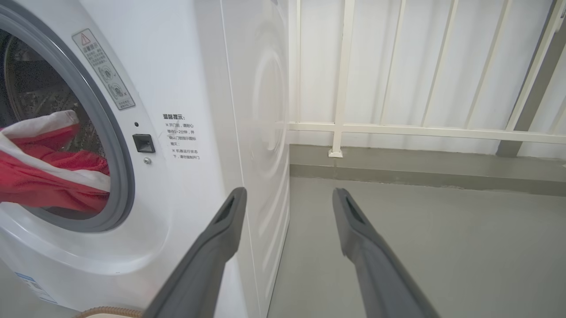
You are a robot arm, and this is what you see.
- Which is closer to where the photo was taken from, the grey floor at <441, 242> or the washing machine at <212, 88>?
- The washing machine sits closer.
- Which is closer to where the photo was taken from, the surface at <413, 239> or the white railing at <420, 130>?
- The surface at <413, 239> sits closer.
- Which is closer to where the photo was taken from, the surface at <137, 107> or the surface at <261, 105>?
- The surface at <137, 107> sits closer.
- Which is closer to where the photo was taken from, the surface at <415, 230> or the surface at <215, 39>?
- The surface at <215, 39> sits closer.
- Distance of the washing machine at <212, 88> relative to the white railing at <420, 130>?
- Roughly 1161 millimetres in a straight line.
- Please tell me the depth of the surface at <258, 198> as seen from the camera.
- Looks like 380 millimetres.
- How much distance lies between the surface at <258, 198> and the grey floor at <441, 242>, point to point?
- About 717 millimetres, straight-line.
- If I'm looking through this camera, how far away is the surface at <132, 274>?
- The camera is 363 millimetres from the surface at <132, 274>.
